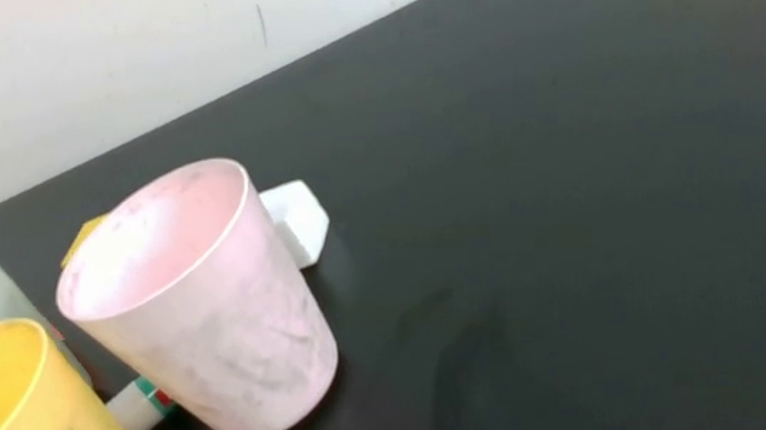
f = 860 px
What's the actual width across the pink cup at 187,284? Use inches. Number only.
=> 2.3
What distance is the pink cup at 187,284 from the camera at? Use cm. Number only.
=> 22.5
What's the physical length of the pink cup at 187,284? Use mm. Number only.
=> 88
